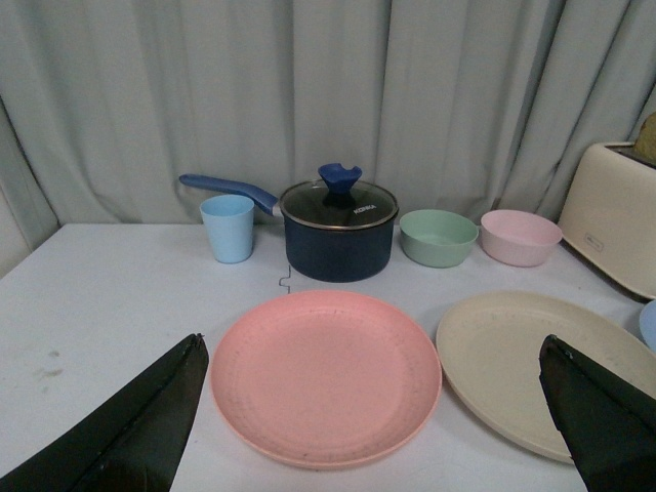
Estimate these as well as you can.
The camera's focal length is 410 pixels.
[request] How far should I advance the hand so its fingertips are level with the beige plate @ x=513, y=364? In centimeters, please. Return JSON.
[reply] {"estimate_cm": 24.1}
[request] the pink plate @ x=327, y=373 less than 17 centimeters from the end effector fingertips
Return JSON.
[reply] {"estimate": false}
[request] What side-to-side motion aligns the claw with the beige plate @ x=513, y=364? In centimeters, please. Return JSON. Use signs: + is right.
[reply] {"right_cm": 19.1}
